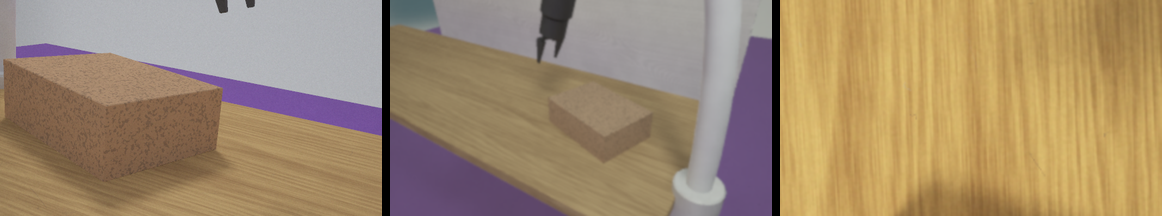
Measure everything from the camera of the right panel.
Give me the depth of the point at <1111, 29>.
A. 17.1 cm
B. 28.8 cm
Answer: B
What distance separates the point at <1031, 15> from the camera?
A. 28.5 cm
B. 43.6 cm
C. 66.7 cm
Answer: A
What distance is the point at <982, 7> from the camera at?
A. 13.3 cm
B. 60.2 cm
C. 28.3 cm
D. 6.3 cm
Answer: C
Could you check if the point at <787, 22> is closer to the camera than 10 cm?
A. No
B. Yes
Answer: A
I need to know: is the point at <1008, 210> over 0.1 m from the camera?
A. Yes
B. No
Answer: A
